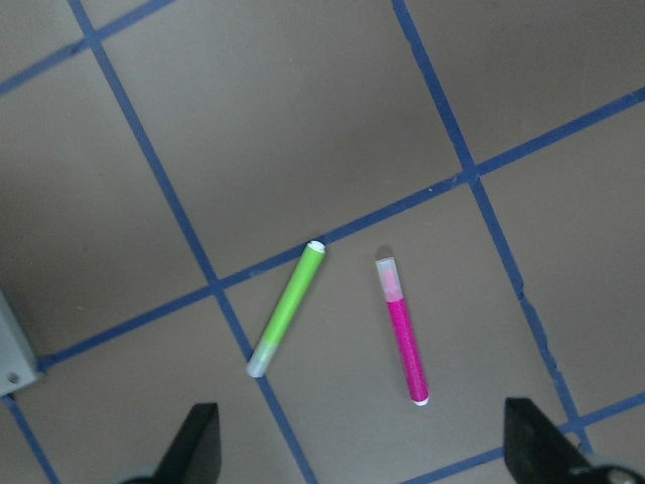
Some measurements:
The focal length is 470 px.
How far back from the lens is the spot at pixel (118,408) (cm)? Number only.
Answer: 43.7
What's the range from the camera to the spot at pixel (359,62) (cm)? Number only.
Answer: 37.6
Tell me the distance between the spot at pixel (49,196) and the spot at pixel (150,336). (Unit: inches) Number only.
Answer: 6.0
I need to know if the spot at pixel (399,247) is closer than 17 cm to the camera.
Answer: no
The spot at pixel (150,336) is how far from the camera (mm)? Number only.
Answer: 424
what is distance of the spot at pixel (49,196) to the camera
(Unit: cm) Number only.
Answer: 41.4
